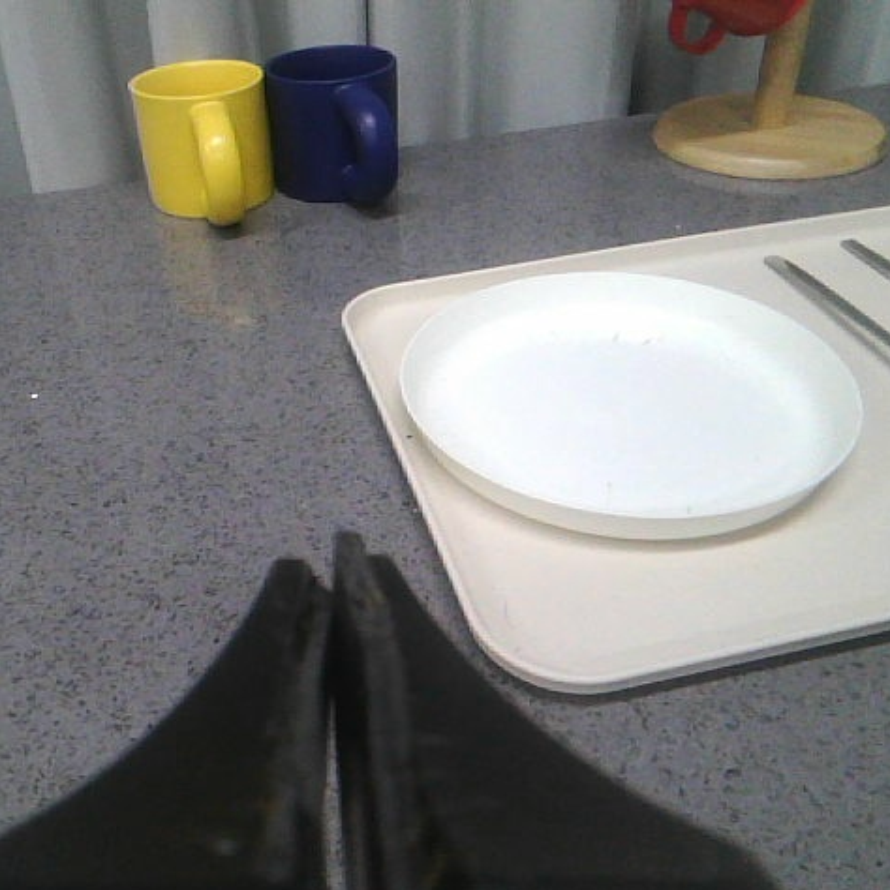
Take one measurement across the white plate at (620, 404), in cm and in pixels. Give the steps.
Physical size ~ 18.3 cm
Edge pixels: (406, 405), (860, 405)
Size in the image = 860 - 406 = 454 px
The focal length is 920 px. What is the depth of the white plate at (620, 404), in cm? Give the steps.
Depth = focal length * physical size / size in the image = 920 * 18.3 / 454 = 37.1 cm
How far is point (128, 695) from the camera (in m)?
0.301
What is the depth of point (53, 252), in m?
0.594
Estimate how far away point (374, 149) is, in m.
0.568
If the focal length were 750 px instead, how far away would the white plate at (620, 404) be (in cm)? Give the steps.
Depth = focal length * physical size / size in the image = 750 * 18.3 / 454 = 30.2 cm
